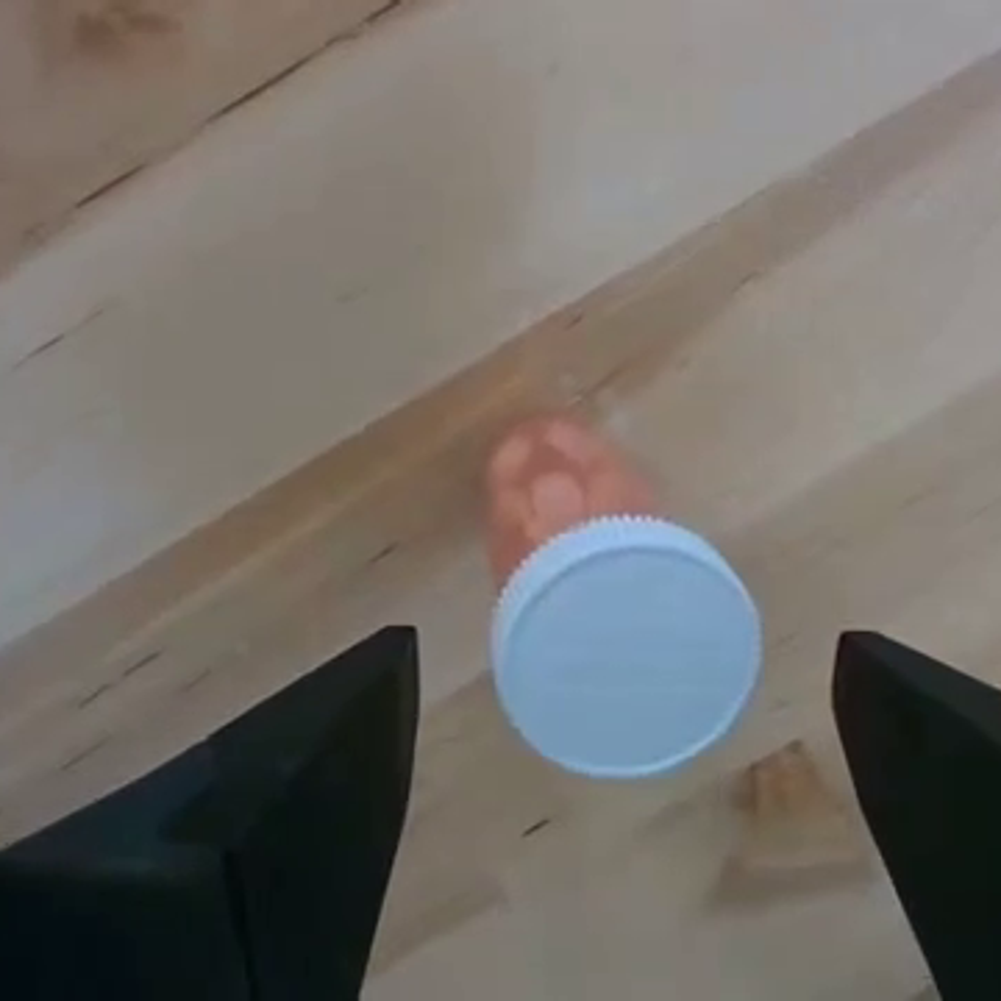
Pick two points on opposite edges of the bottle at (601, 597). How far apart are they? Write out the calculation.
Actual span ≈ 2.4 cm
Edges: (500, 697), (675, 527)
Span in pixels = sqrt((675 - 500)^2 + (697 - 527)^2) = 244 px
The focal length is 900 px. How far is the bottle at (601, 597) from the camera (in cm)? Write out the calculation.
Distance from the camera = focal length * actual span / span in pixels = 900 * 2.4 / 244 = 8.9 cm
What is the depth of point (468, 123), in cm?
12.5
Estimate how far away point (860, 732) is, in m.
0.099
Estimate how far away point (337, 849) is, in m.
0.077
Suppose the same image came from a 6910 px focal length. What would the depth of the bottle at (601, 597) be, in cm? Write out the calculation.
Distance from the camera = focal length * actual span / span in pixels = 6910 * 2.4 / 244 = 68.0 cm
